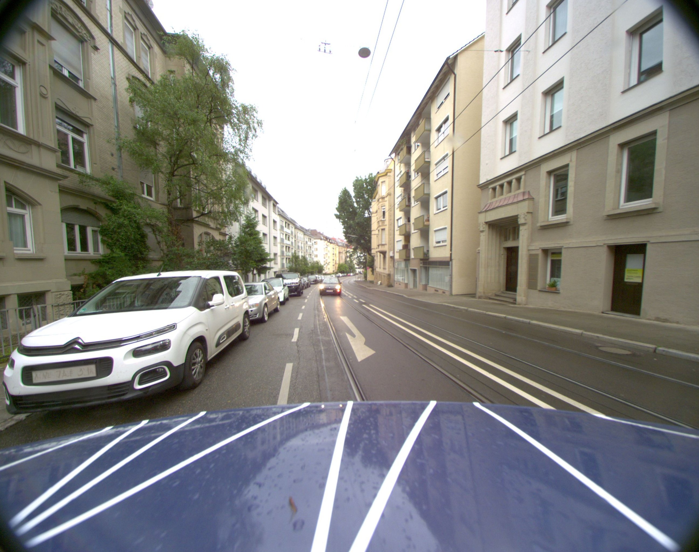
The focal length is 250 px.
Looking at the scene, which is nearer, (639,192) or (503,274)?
(639,192)

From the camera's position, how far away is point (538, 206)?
10.4 m

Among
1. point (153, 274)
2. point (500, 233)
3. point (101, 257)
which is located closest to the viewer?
point (101, 257)

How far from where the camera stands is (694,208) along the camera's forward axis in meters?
6.21

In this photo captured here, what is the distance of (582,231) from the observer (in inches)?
345

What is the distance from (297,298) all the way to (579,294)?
15751mm

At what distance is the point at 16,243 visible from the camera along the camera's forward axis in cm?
701

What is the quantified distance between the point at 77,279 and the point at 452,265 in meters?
19.3

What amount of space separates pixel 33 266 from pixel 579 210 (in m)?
17.6

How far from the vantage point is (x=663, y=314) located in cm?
671

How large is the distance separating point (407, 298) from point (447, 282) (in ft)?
11.0

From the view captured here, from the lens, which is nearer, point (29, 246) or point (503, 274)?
point (29, 246)

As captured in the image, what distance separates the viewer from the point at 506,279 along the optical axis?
43.4 ft

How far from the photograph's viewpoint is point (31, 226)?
716 cm

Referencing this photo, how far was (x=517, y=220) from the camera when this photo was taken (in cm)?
1153

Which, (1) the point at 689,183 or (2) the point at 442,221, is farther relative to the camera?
(2) the point at 442,221

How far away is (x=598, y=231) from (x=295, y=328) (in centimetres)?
1062

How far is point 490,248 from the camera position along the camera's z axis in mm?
13341

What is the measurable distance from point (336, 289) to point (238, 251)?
25.4 feet

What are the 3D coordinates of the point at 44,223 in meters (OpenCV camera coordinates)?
(-9.18, -1.64, 7.36)

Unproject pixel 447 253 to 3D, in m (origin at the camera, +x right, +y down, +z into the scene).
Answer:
(7.06, -1.85, 17.95)

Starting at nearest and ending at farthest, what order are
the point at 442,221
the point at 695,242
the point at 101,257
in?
the point at 695,242
the point at 101,257
the point at 442,221

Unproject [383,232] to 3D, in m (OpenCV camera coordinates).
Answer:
(4.76, -6.80, 36.25)
